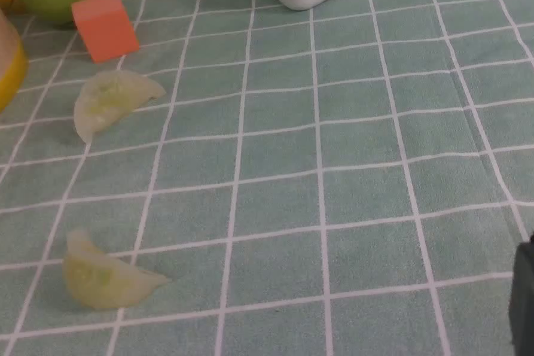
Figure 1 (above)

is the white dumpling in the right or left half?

Left

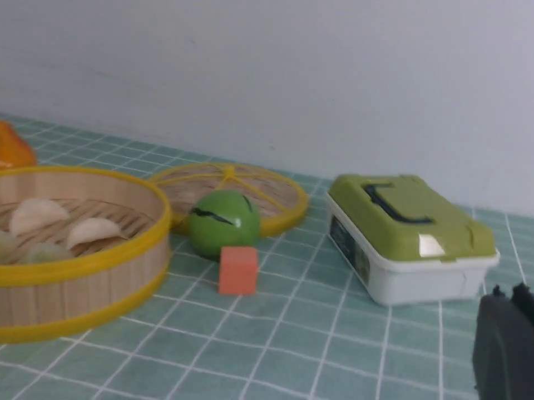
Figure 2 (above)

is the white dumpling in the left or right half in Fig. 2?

Left

